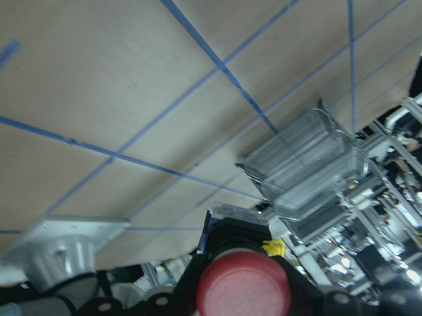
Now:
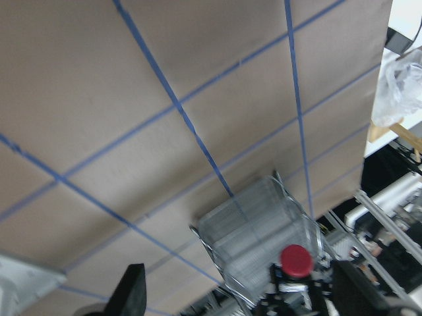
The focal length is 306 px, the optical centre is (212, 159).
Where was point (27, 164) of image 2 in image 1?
[84, 151]
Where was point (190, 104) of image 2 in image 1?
[235, 61]
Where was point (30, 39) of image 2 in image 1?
[63, 43]
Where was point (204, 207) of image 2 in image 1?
[249, 147]
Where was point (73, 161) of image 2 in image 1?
[125, 139]
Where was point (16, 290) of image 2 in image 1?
[91, 240]
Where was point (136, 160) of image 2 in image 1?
[183, 124]
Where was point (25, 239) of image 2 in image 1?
[93, 204]
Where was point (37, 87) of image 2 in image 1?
[80, 85]
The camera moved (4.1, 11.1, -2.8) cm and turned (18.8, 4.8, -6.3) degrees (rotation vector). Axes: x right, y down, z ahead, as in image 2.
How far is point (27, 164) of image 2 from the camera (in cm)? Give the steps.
In image 1: (84, 151)
Lens distortion: small
Corrected for the turn = (84, 151) rotated by (-18.8, -4.8, 6.3) degrees = (43, 239)
Disparity in y = 239 - 164 = 75 px
Pixels from centre = 239 - 159 = 80 px
Depth = (focal length * move down - pixels from centre * move ahead) / disparity = (306 * 11.1 - 80 * (-2.8)) / 75 = (3396.6 - (-224)) / 75 = 3620.6 / 75 = 48.3 cm
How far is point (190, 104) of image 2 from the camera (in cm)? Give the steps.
In image 1: (235, 61)
Lens distortion: small
Corrected for the turn = (235, 61) rotated by (-18.8, -4.8, 6.3) degrees = (213, 166)
Disparity in y = 166 - 104 = 62 px
Pixels from centre = 166 - 159 = 7 px
Depth = (focal length * move down - pixels from centre * move ahead) / disparity = (306 * 11.1 - 7 * (-2.8)) / 62 = (3396.6 - (-19.6)) / 62 = 3416.2 / 62 = 55.1 cm
